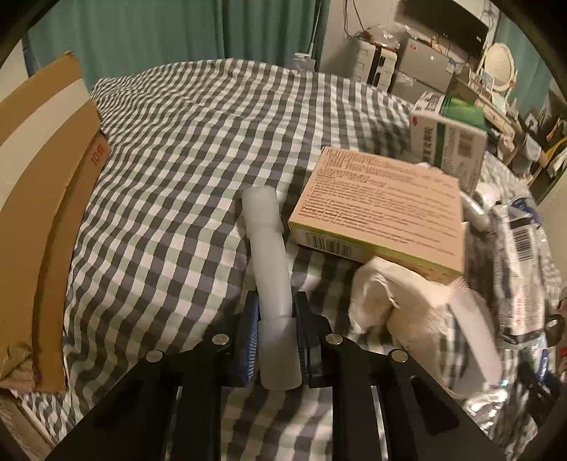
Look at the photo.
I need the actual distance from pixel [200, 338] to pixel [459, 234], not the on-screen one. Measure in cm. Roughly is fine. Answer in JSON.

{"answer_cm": 16}

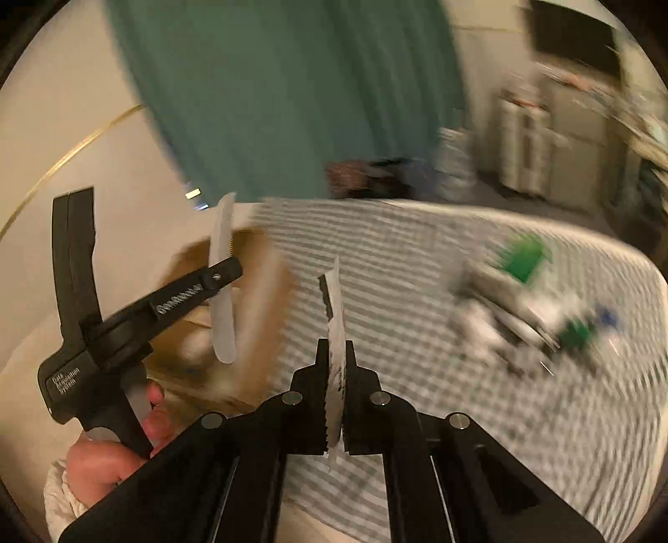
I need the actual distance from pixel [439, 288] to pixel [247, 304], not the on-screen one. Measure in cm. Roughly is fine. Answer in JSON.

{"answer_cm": 29}

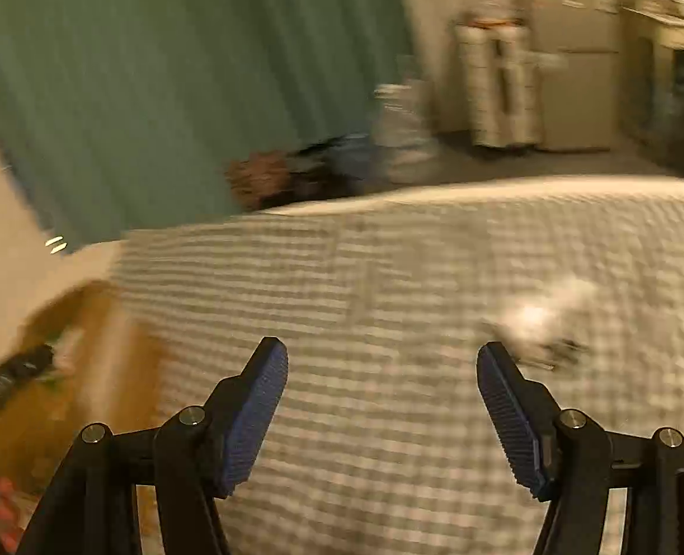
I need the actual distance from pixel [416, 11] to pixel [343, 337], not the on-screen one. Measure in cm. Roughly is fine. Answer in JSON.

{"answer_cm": 178}

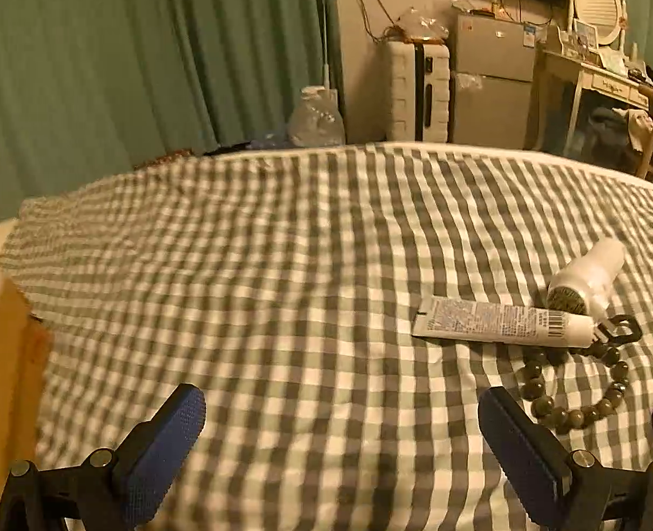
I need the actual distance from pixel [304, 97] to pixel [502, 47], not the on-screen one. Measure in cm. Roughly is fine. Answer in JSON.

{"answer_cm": 92}

